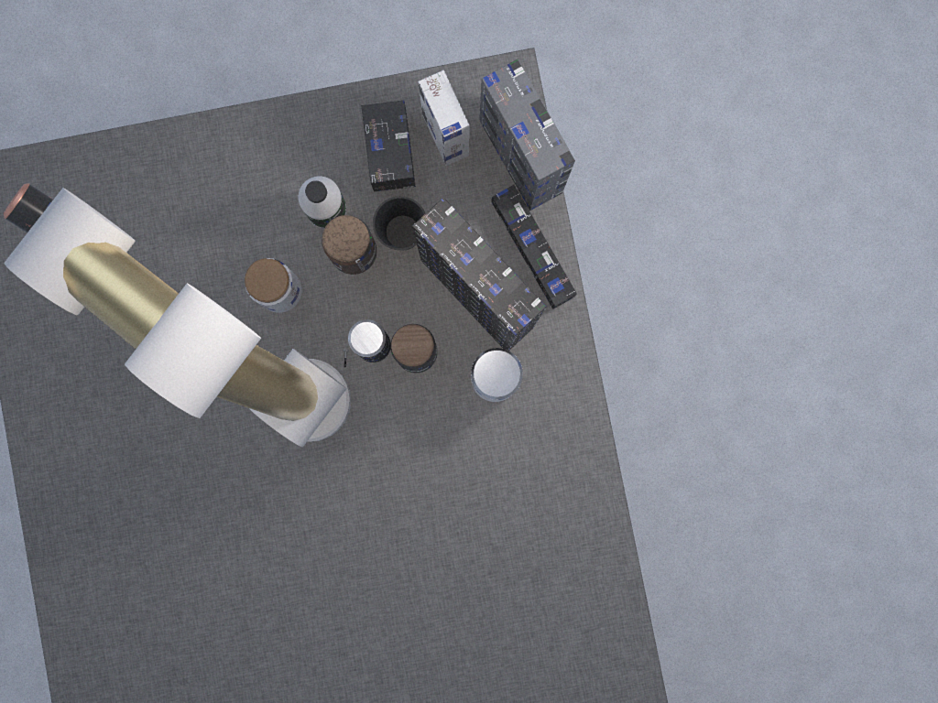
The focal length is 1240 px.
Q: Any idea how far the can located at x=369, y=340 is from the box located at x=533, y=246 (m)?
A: 0.29 m
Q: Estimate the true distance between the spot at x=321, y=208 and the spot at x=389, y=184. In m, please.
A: 0.13 m
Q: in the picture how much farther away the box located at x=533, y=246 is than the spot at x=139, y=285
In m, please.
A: 0.57 m
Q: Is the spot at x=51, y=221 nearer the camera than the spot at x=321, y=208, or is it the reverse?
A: the spot at x=51, y=221
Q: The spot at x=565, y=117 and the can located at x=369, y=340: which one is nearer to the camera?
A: the can located at x=369, y=340
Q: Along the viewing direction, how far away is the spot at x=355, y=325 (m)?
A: 1.74 m
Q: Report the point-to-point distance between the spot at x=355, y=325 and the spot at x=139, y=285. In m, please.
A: 0.51 m
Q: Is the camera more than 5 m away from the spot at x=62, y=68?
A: no
